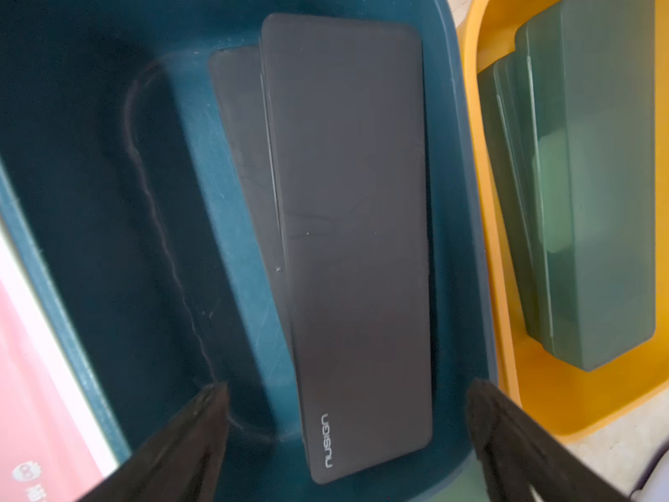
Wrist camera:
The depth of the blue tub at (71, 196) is 0.111 metres.
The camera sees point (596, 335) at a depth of 0.172 metres.
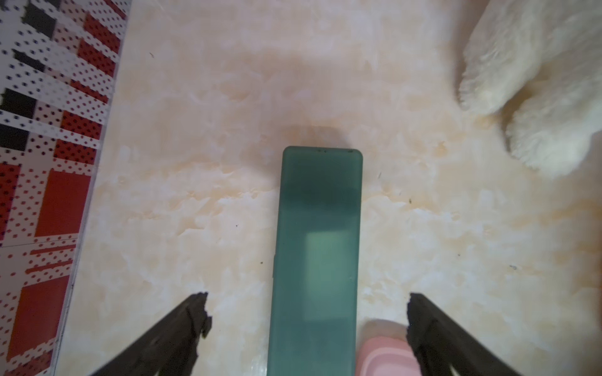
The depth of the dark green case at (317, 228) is 0.175 metres.
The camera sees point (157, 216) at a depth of 0.207 metres.
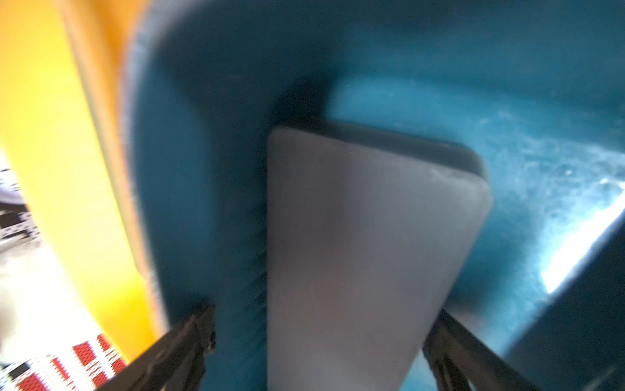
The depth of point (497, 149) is 0.065 metres.
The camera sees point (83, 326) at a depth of 0.237 metres.
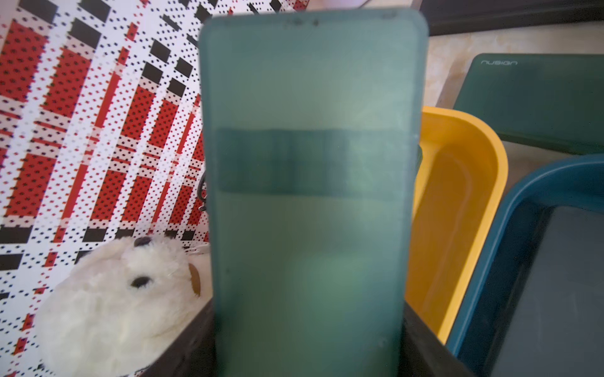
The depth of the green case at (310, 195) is 0.071 metres.
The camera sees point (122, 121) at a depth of 0.284 metres.
